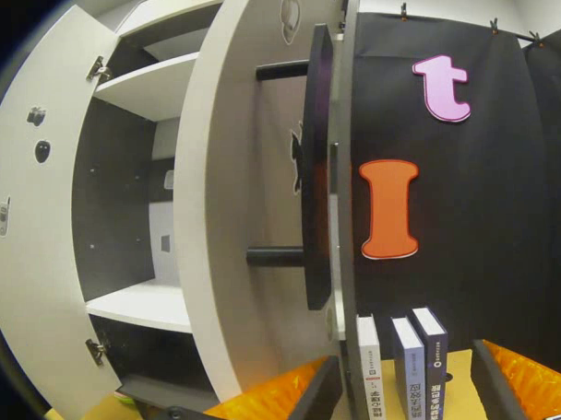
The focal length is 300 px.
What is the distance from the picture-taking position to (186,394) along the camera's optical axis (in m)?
0.465

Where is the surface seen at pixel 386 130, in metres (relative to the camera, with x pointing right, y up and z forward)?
(0.288, 0.266, 0.780)

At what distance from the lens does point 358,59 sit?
0.816 metres

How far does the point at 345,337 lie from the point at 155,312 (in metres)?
0.324

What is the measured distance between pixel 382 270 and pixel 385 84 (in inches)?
25.24

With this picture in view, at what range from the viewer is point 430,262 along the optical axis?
2.429 ft

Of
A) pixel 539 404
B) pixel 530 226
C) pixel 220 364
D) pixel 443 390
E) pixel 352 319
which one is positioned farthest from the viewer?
pixel 530 226

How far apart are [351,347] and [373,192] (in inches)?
21.44

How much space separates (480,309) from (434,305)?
0.525 feet

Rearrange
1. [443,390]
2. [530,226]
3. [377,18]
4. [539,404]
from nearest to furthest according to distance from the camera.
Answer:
[539,404] → [443,390] → [530,226] → [377,18]

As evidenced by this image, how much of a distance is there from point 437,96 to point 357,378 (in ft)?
2.866

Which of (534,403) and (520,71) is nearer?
(534,403)

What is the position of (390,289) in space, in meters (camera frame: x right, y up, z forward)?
(0.304, -0.261, 0.765)

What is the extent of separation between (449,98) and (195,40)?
0.765 metres

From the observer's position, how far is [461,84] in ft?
2.435

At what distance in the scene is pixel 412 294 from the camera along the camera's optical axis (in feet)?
2.462

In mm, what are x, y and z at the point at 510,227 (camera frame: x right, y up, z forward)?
(677, -52, 679)

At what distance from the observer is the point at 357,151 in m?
0.794

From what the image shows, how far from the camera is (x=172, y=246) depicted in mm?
732

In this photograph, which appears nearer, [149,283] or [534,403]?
[534,403]

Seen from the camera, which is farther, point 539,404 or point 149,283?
point 149,283

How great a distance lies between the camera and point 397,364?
1.623ft

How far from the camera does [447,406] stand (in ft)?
1.486
